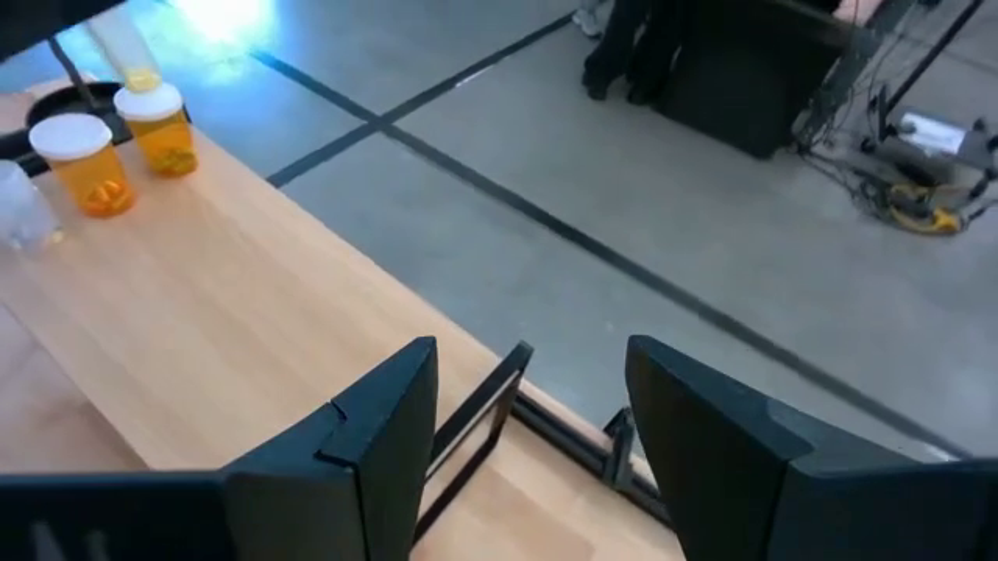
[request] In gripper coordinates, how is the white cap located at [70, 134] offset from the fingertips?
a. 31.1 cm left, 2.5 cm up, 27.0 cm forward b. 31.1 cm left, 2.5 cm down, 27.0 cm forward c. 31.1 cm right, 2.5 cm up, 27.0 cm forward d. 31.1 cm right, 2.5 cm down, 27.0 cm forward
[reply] a
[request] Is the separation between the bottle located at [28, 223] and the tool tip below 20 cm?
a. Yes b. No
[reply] b
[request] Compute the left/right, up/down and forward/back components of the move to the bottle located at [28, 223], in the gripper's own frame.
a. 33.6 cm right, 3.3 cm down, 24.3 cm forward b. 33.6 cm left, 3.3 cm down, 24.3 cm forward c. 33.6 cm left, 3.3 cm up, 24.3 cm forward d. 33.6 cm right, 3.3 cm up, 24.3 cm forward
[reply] b
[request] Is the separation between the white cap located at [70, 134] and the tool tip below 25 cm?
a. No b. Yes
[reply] a
